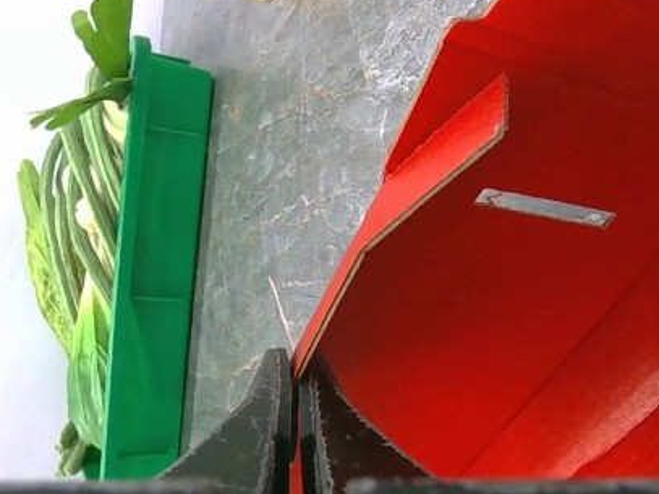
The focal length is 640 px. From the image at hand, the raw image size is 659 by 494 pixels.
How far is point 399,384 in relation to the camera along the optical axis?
0.155 meters

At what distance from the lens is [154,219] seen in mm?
462

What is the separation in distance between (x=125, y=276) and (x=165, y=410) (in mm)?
115

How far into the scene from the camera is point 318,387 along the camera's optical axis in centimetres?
11.6

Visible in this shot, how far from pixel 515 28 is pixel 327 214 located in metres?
0.205

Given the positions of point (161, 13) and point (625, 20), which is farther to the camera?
point (161, 13)

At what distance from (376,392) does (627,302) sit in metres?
0.063

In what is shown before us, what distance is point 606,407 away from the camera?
0.154 metres

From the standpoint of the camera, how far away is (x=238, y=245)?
0.411 m

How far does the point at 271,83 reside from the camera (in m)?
0.379

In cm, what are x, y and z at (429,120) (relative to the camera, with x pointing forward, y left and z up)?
(11.4, -1.8, 2.2)

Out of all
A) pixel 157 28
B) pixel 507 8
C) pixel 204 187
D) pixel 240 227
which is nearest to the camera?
pixel 507 8

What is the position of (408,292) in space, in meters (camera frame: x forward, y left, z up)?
(0.136, -0.017, -0.010)

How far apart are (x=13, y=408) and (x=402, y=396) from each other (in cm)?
65.9

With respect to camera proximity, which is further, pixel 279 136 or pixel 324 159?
pixel 279 136

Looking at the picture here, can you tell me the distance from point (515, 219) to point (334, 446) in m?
0.065

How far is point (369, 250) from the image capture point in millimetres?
125

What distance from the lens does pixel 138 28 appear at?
2.318 ft

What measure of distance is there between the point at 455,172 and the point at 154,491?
0.076 m

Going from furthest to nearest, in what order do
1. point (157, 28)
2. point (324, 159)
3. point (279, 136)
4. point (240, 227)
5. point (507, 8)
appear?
point (157, 28)
point (240, 227)
point (279, 136)
point (324, 159)
point (507, 8)

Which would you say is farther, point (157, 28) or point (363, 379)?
point (157, 28)

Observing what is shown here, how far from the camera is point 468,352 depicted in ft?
0.506

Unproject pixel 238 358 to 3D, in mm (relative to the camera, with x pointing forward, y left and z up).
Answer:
(396, 58, -71)
